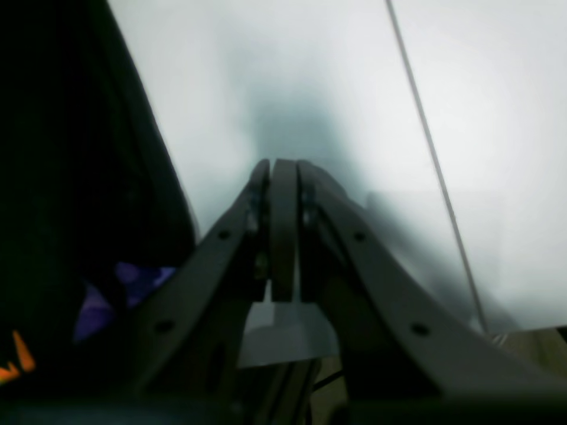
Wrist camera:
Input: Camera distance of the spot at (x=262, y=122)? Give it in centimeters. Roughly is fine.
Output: 14
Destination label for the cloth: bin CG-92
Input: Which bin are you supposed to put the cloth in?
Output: Bin CG-92
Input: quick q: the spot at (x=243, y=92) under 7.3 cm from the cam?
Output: no
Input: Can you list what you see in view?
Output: I see my dark gripper, a white tabletop with a thin dark line across it, and some black fabric with purple and orange parts.
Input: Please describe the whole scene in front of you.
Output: My dark gripper reaches in from the bottom over a white surface, casting a soft shadow on it. Black fabric with patches of purple and orange lies along the left side. A thin dark line runs down the right part of the surface, and past its edge there is a darker area at the bottom right.
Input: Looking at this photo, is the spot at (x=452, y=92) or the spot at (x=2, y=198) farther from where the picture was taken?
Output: spot at (x=2, y=198)
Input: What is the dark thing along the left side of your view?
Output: Black fabric
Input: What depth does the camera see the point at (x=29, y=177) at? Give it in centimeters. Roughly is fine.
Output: 16
